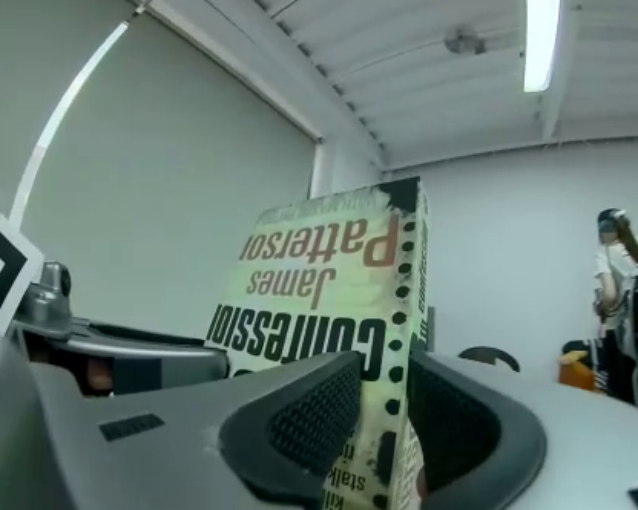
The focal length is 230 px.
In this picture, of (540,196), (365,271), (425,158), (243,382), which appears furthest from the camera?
(425,158)

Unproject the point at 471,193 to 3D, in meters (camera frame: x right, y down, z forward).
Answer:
(1.615, -0.665, 2.061)

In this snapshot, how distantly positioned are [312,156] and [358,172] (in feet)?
1.705

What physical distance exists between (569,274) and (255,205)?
2.763 metres

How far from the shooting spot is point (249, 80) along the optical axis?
1447 mm

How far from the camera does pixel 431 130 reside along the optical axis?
2.072 metres

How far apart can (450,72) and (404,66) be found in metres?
0.388

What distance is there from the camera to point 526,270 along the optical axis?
1.606m

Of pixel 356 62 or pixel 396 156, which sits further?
pixel 396 156

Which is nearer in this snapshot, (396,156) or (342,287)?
(342,287)

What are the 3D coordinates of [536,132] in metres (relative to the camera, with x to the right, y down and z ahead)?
(2.129, -1.267, 1.481)

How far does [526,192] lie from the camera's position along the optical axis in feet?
5.501

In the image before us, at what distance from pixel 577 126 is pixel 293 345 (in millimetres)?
3034

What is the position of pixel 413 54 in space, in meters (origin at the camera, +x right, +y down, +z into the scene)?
(0.621, -1.524, 1.277)

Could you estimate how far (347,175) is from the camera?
83.55 inches

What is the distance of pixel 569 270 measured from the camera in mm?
1331

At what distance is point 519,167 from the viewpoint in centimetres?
174.4

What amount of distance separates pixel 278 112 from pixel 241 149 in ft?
1.735

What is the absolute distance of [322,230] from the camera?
15.4 centimetres

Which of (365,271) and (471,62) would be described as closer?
(365,271)

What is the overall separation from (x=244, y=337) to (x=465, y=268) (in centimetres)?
238.3

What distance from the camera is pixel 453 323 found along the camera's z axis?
1994 millimetres

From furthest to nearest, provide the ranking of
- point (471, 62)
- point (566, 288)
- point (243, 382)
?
point (566, 288), point (471, 62), point (243, 382)
